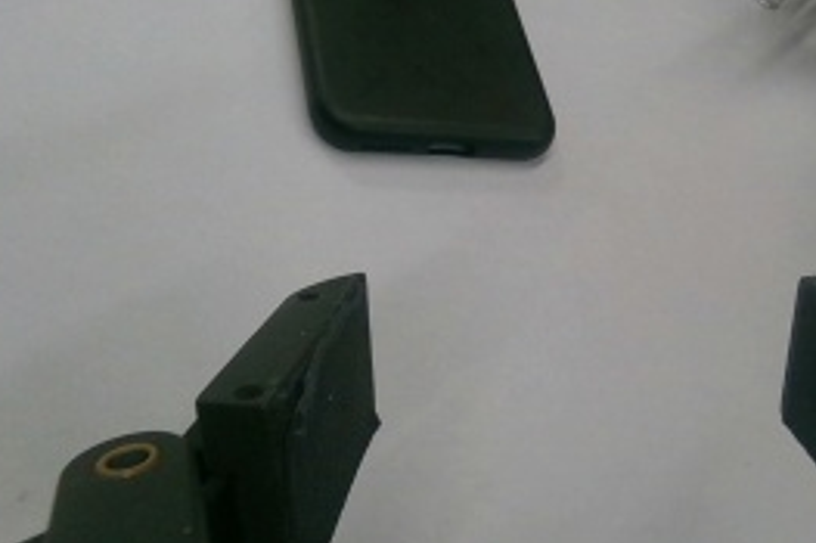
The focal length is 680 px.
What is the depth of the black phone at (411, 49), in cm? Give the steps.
Actual span: about 7.5 cm
Edge pixels: (302, 49), (529, 49)
Apparent span = 529 - 302 = 227 px
Depth = focal length * actual span / apparent span = 680 * 7.5 / 227 = 22.5 cm
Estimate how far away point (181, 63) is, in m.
0.186
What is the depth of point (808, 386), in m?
0.105
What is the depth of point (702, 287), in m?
0.225
